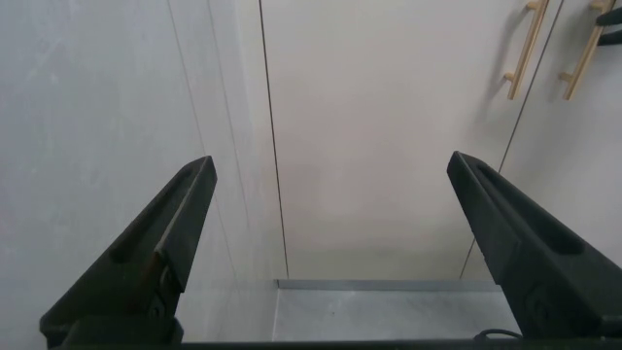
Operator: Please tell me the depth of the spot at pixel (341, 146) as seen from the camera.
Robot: Approximately 66.3 cm
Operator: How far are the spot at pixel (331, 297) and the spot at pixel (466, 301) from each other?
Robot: Approximately 36.4 cm
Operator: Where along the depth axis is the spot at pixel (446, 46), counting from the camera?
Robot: Approximately 54.9 cm
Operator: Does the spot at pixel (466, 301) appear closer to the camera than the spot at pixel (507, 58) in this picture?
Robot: No
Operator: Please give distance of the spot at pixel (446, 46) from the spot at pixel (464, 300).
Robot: Approximately 65.7 cm
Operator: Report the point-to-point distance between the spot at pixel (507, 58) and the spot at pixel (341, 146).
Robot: Approximately 33.2 cm
